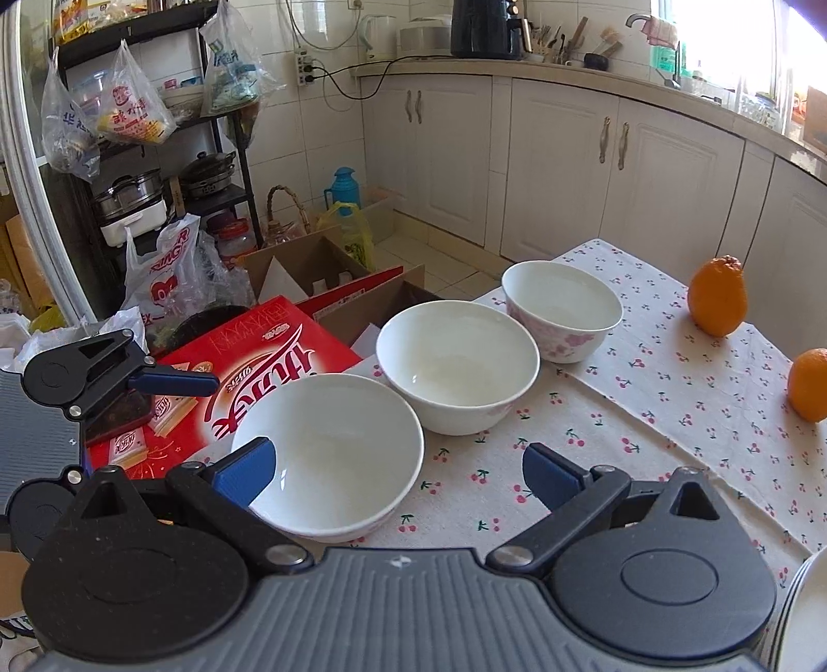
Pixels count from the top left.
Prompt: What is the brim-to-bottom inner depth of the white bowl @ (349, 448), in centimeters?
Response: about 4 centimetres

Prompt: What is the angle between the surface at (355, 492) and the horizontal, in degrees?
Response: about 22 degrees

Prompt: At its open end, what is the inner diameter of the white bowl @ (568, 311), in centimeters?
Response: about 10 centimetres

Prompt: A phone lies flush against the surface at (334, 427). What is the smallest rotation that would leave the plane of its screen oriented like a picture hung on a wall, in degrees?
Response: about 36 degrees

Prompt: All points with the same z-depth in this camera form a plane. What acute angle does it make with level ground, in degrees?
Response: about 49 degrees

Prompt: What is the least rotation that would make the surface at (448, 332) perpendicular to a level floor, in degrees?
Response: about 34 degrees

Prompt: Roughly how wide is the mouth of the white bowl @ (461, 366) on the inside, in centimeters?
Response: about 10 centimetres

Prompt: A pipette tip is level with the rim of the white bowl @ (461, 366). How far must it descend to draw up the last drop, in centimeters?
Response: about 5 centimetres

